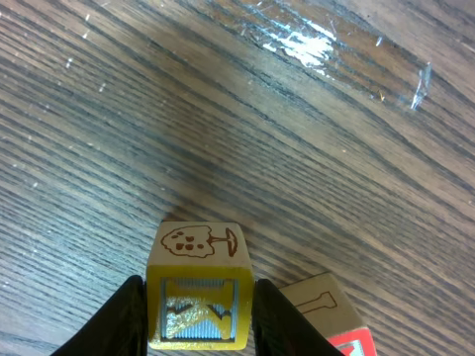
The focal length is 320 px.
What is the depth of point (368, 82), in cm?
10.7
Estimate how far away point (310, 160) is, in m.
0.11
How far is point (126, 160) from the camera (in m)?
0.11
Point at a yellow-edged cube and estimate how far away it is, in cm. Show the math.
Pixel: (201, 281)
Opposite edges: (146, 285), (253, 285)
Apparent span = 253 - 146 = 107 px
True span ≈ 3.0 cm
Depth = focal length × true span / apparent span = 320 × 3.0 / 107 = 9.0 cm
